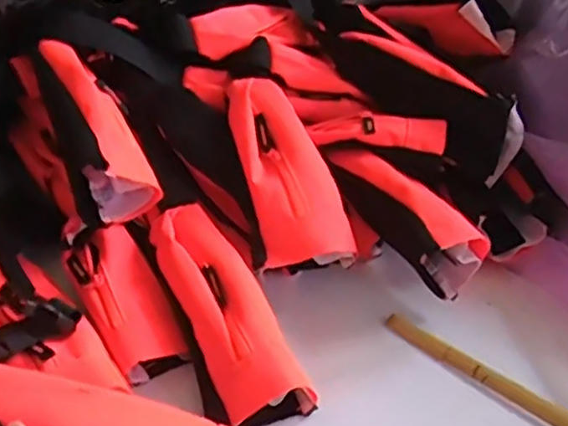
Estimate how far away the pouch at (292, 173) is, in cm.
66.3
